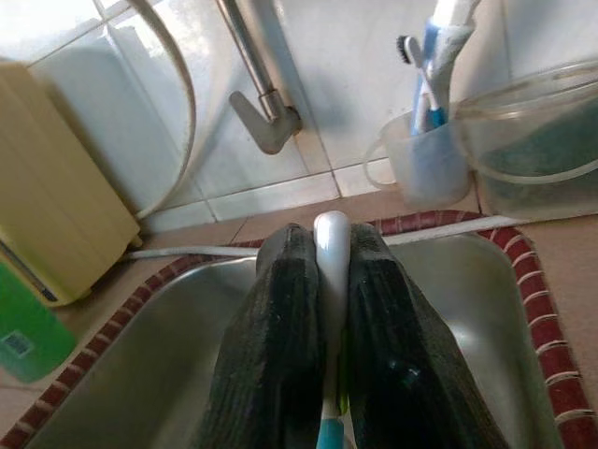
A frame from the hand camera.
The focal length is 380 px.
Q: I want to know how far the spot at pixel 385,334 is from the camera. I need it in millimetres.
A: Around 60 millimetres.
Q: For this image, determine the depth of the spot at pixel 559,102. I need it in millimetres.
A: Roughly 251 millimetres.
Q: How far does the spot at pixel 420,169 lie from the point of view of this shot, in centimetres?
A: Around 34 centimetres.
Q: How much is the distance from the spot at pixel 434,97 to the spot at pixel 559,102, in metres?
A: Around 0.08 metres.
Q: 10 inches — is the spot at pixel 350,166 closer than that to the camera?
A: No.
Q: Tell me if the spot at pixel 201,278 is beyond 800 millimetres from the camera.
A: No.
